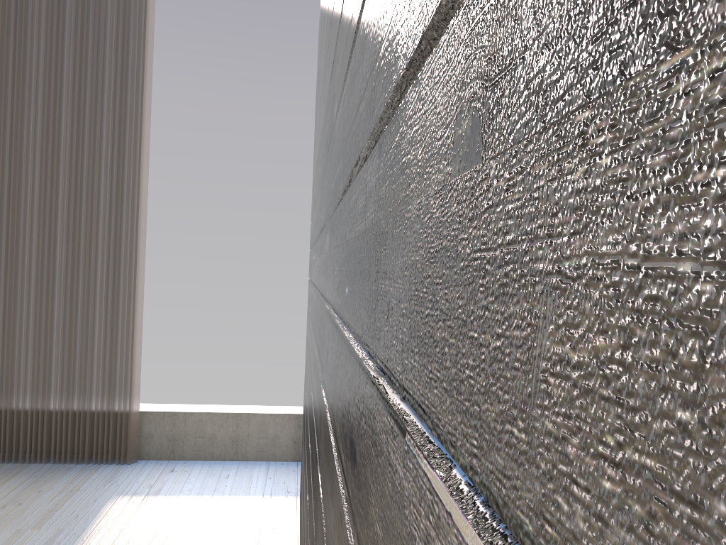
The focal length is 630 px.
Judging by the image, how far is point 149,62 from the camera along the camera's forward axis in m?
3.28

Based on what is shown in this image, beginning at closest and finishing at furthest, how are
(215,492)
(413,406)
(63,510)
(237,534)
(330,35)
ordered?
(413,406), (330,35), (237,534), (63,510), (215,492)

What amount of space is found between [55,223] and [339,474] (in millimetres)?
3112

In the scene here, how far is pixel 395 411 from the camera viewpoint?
0.82 ft

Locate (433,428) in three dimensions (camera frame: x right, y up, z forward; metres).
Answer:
(0.02, -0.05, 0.20)

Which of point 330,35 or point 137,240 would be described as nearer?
point 330,35

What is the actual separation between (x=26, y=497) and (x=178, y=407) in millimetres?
870

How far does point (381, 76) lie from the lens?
342 millimetres

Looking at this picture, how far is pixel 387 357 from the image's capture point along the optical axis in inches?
10.9

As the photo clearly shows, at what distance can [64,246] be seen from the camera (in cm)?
322

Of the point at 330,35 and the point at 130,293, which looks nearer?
the point at 330,35

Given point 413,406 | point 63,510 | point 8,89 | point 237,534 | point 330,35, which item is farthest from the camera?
point 8,89

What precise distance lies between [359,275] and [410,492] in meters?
0.23

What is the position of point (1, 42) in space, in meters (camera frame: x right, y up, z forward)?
(-1.83, 1.16, 3.18)

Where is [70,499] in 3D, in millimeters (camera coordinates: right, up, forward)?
(-1285, -995, 2762)

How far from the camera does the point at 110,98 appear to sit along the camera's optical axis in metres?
3.24

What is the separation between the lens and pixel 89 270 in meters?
3.24

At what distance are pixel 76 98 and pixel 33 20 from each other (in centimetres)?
45

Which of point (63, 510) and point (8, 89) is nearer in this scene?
point (63, 510)

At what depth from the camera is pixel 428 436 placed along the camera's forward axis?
20cm

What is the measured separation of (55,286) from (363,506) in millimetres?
3290

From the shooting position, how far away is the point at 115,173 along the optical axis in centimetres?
324

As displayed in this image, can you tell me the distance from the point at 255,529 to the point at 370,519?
2426 mm
